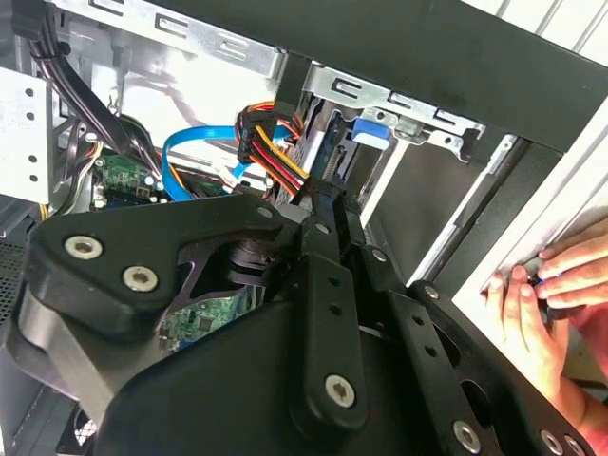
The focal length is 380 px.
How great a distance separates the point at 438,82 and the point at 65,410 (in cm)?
44.1

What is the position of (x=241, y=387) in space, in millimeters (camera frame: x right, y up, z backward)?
(-11, -28, -65)

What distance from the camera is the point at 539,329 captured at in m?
0.43

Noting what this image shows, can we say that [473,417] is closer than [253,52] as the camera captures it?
Yes

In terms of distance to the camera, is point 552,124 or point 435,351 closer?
point 435,351

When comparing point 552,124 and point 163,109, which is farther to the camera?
point 163,109

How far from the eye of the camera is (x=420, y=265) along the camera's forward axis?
210 millimetres

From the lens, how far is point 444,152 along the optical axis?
0.807ft

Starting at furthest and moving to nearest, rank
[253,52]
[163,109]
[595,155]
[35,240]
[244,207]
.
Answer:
[595,155]
[163,109]
[253,52]
[244,207]
[35,240]

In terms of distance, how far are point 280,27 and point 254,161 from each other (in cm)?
5.8

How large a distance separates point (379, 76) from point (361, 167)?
0.05m

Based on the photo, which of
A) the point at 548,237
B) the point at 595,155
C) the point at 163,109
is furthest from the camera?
the point at 548,237

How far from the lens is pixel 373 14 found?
133mm

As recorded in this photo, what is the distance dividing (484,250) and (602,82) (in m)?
0.09

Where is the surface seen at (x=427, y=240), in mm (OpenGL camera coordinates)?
(78, -10, -237)

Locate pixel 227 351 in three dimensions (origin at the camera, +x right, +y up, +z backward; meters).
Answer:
(-0.014, -0.024, -0.070)

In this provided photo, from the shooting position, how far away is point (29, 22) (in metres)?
0.13

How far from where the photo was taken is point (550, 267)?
1.339 ft

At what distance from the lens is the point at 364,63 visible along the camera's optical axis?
5.58 inches

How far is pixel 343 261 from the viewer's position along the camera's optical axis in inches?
5.23

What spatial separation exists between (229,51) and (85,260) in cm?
10.3

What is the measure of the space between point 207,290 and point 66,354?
0.04m

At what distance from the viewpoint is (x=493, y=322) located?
1.509 feet
